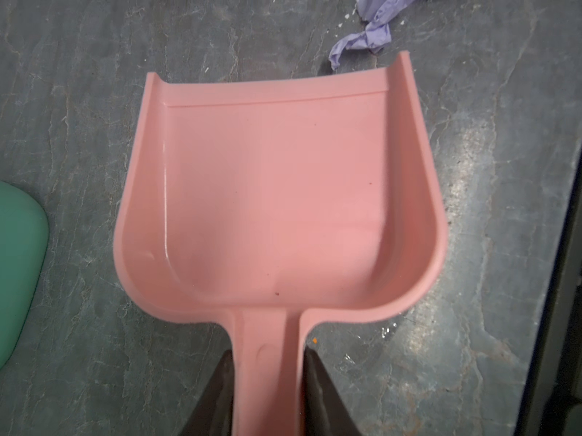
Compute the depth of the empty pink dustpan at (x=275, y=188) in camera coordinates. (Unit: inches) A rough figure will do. 6 in
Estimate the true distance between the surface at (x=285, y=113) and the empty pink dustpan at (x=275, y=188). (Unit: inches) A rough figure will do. 2 in
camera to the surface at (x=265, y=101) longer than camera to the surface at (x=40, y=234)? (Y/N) N
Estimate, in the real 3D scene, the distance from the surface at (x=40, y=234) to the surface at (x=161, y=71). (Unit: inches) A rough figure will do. 7 in
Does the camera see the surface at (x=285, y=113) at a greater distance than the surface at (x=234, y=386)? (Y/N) Y
